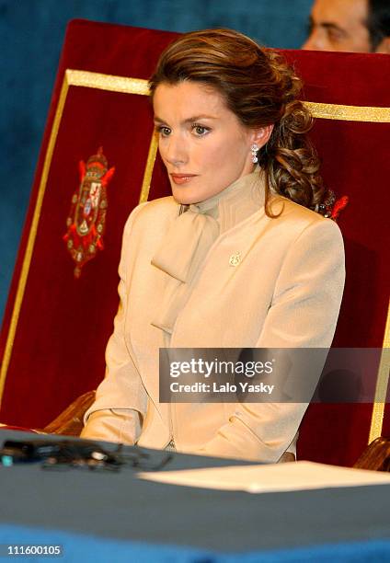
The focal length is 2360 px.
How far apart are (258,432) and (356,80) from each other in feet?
4.15

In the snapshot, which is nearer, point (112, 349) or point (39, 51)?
point (112, 349)

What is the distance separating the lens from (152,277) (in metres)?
5.16

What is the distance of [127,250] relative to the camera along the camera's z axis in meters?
5.40

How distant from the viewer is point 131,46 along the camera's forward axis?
6.16m

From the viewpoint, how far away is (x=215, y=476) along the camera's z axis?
2.82 m

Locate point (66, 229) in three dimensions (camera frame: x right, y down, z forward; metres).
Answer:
(-0.34, -0.14, 6.30)

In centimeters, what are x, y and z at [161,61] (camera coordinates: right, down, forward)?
(-7, -46, 497)

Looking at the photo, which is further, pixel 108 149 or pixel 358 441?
pixel 108 149

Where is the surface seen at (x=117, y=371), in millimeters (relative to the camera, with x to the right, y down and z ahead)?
(-170, 196, 5168)

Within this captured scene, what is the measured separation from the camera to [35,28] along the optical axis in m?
8.95

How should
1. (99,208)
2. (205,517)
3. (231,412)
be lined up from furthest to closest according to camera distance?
(99,208) > (231,412) > (205,517)

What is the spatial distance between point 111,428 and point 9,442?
1.96 metres

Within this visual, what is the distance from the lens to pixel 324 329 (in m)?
4.70

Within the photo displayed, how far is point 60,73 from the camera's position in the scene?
6457mm

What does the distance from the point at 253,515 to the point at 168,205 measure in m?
3.01

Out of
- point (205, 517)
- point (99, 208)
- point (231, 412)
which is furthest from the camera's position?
point (99, 208)

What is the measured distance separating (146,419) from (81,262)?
1189 millimetres

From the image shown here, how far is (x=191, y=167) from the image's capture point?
4.89m

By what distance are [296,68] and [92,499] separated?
3.23 m

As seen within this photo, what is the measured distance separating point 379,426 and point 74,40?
5.49 ft

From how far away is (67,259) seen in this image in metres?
6.25

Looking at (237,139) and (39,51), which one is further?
(39,51)
